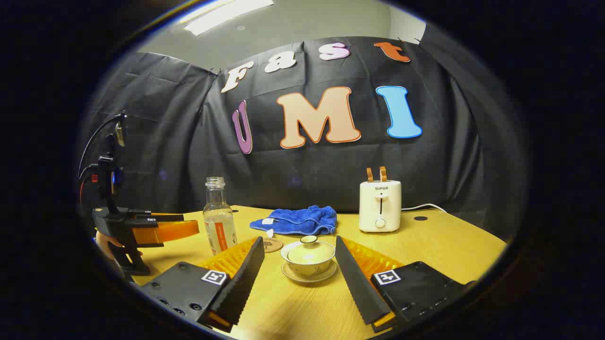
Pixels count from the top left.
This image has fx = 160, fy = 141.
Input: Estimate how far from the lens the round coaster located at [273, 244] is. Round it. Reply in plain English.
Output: I'd estimate 35 cm.
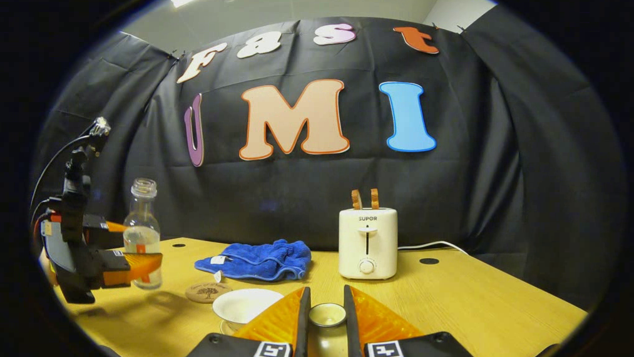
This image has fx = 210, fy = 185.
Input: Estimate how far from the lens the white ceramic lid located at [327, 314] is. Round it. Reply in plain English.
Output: I'd estimate 10 cm.
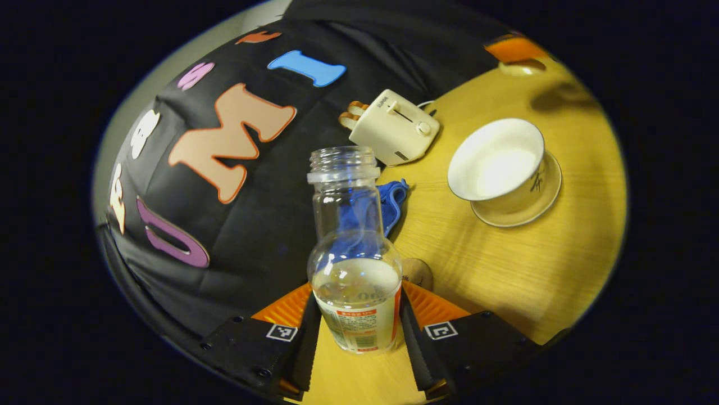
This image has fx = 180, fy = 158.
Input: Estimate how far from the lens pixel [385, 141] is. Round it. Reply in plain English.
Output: I'd estimate 34 cm.
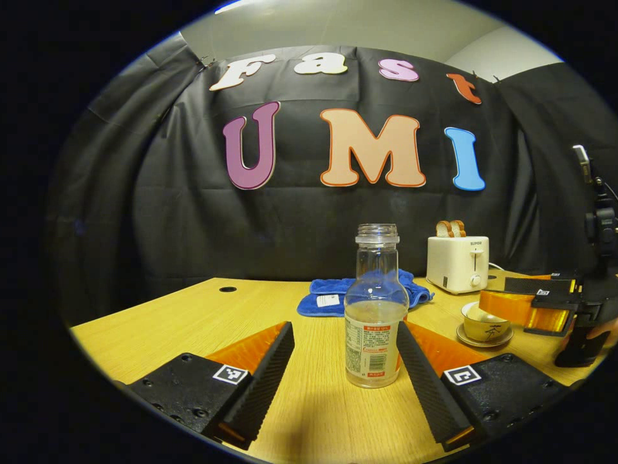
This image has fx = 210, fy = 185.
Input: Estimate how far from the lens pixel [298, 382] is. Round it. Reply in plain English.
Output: I'd estimate 18 cm.
